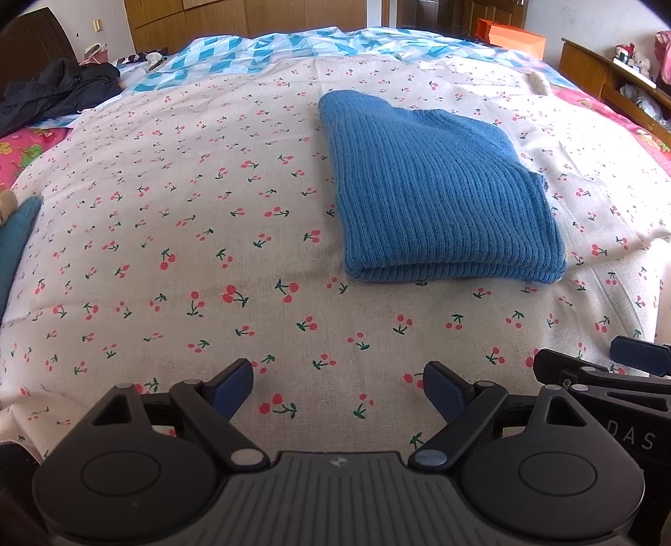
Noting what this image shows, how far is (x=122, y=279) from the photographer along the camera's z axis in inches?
7.89

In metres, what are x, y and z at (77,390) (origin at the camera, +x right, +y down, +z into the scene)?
(-0.163, 0.063, 0.137)

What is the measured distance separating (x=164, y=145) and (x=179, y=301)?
0.270 meters

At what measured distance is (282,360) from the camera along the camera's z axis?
0.552ft

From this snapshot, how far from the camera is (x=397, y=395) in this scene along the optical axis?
155 millimetres

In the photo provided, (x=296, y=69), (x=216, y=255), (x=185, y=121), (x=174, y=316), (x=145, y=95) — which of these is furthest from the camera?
(x=145, y=95)

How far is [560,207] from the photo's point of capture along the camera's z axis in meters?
0.242

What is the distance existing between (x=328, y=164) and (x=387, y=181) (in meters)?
0.100

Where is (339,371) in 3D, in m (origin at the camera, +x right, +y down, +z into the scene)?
(0.001, 0.043, 0.164)

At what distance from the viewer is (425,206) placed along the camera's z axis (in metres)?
0.182

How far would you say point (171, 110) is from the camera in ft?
1.305

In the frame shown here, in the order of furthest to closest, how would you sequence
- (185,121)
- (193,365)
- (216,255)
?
(185,121) > (216,255) > (193,365)

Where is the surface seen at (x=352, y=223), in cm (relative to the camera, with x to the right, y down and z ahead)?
(0.9, -4.1, 18.8)

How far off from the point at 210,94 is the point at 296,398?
54.5cm

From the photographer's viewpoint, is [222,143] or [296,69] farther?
[296,69]

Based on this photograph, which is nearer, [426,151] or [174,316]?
[174,316]

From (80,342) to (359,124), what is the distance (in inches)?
10.76

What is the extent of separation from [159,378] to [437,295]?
17.6cm

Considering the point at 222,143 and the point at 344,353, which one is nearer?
the point at 344,353

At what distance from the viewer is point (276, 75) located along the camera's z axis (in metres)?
0.407

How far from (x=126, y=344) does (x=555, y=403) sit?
0.729 feet

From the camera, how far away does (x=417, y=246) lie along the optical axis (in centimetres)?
17.4

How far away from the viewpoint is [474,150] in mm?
220
